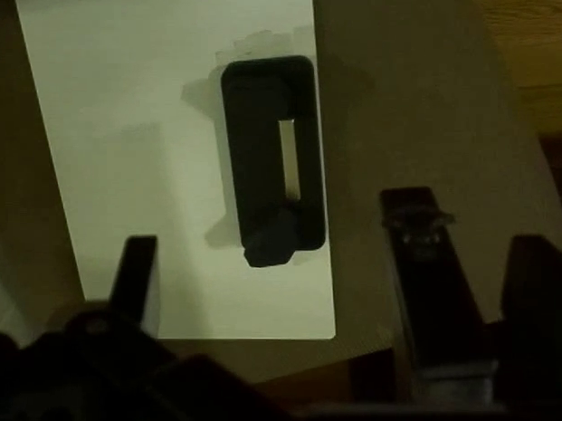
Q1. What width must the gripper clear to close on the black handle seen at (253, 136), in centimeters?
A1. It's about 6.0 centimeters across.

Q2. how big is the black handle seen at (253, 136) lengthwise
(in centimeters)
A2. I'd put the black handle seen at (253, 136) at 13.4 centimeters.

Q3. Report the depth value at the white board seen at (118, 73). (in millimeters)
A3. About 450 millimeters from the camera.

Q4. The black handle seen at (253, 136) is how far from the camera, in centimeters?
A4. Roughly 43.5 centimeters.

